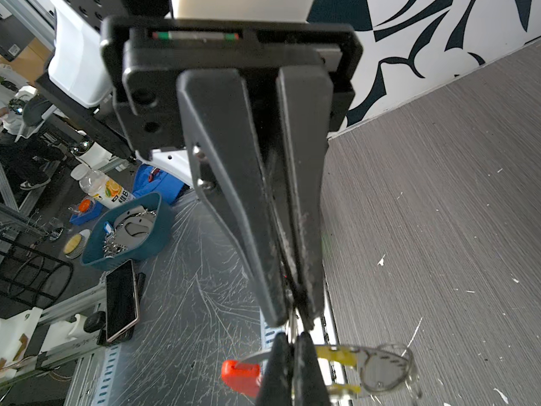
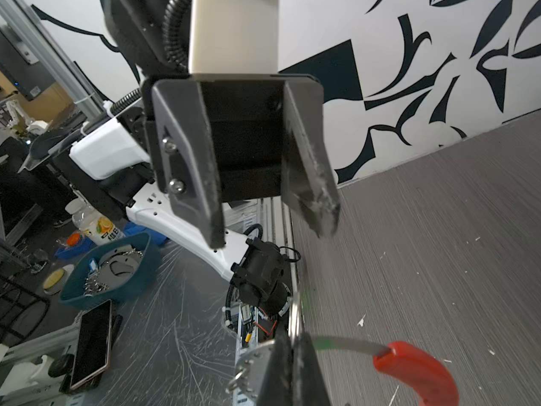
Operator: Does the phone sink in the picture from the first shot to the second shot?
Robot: Yes
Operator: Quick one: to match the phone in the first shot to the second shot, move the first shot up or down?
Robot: Down
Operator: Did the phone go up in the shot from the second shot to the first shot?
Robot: Yes
